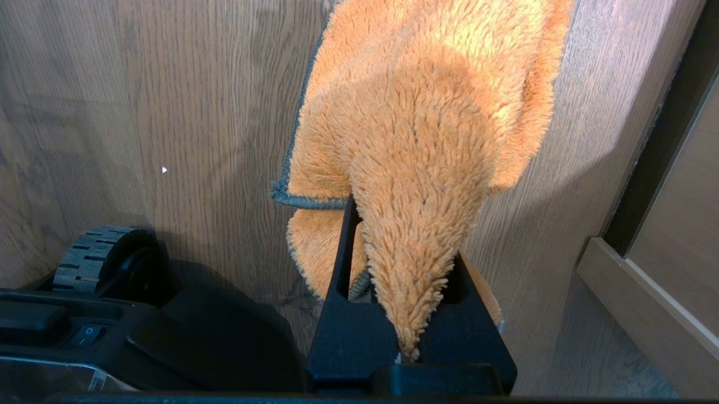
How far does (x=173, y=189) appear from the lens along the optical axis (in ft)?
1.623

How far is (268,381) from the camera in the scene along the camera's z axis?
43.8 centimetres

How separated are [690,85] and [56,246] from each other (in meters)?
0.850

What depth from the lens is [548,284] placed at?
21.83 inches

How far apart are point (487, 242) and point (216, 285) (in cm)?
41.4

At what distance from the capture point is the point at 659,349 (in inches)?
14.46

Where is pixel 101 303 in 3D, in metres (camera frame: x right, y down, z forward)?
(-0.255, 0.105, 0.353)

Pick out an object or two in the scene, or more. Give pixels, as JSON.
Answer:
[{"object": "cloth", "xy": [427, 111]}]

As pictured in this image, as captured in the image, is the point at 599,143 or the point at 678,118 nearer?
the point at 678,118

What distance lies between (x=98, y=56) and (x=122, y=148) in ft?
0.371

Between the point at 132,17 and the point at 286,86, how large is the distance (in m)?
0.188

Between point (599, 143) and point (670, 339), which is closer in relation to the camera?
point (670, 339)

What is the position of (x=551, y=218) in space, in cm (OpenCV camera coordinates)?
(27.0, 2.8, 50.2)

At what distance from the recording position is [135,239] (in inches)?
18.61

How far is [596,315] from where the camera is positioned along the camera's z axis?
0.591 meters

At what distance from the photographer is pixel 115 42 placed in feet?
1.380

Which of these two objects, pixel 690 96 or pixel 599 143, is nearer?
pixel 690 96

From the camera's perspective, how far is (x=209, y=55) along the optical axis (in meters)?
0.424
